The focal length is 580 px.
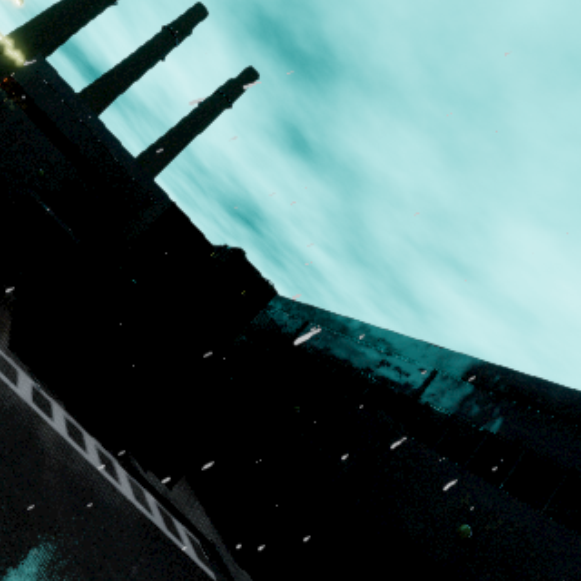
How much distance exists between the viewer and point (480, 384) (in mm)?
21919

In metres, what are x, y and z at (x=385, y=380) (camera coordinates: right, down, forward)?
(3.83, 3.41, 25.86)

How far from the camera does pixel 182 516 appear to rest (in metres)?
21.1

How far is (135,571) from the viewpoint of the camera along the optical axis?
515 inches

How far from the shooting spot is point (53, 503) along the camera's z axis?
1184cm

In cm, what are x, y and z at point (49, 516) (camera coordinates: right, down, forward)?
(-441, 393, 1118)

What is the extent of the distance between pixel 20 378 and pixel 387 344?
51.3 feet

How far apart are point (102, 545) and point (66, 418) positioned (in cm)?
691

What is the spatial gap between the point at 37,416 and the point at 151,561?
15.1 feet

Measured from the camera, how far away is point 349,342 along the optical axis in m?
29.8

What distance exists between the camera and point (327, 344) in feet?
102

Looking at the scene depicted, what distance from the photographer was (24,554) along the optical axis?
9155 mm

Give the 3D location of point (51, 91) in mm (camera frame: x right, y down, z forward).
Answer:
(-16190, -13460, 36235)

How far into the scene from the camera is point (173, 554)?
1694cm

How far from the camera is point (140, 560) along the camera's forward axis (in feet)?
45.9
